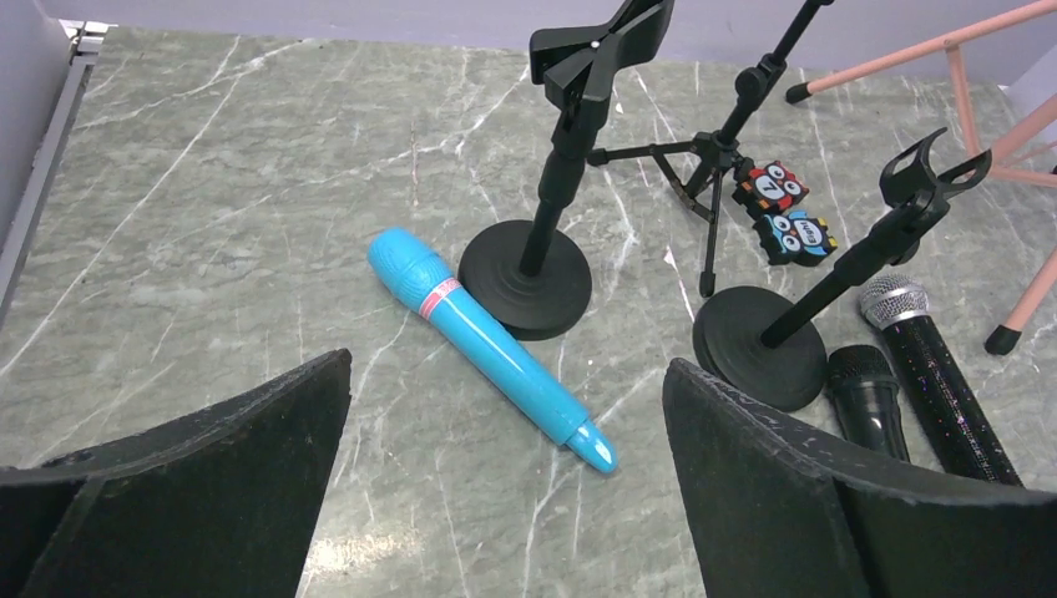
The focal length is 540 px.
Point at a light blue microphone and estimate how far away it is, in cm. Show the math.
Pixel: (492, 349)
Edge pixels: (377, 236), (612, 471)
Apparent size = sqrt((612 - 377)^2 + (471 - 236)^2) = 332 px
Actual size ≈ 23.5 cm
Distance = focal length * actual size / apparent size = 540 * 23.5 / 332 = 38.2 cm
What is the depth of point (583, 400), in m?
0.406
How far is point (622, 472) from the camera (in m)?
0.383
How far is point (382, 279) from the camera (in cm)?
40.1
